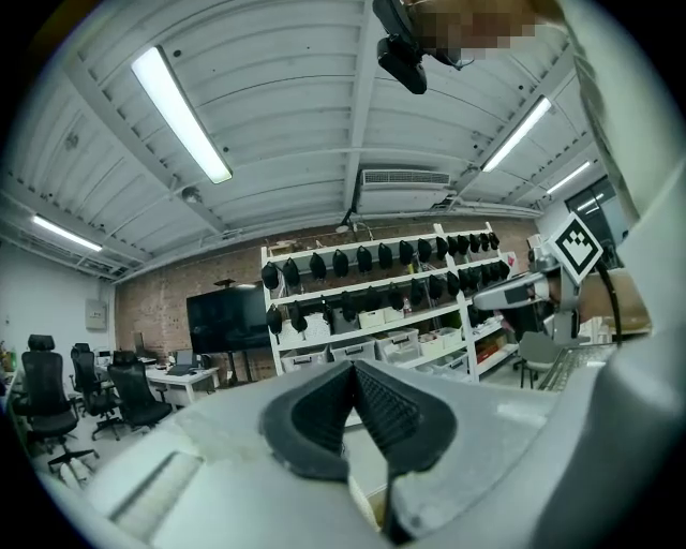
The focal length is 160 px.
Quick check: how far is point x=254, y=149 from point x=220, y=268? Answer in centimetres. 177
Which one is closer to the lens, point x=256, y=219 or point x=254, y=149, in this image? point x=254, y=149
Depth-wise, which is further back, point x=463, y=331 or point x=220, y=268? point x=220, y=268
Is point x=495, y=320 more distant from the camera than 100 cm? Answer yes or no. Yes
need distance point x=463, y=331 to point x=256, y=219
Answer in centimetres. 328
Find the depth of point x=479, y=340. Answer in centimetres. 186
what is distance between point x=340, y=226 and point x=495, y=320
Answer in centimetres. 227
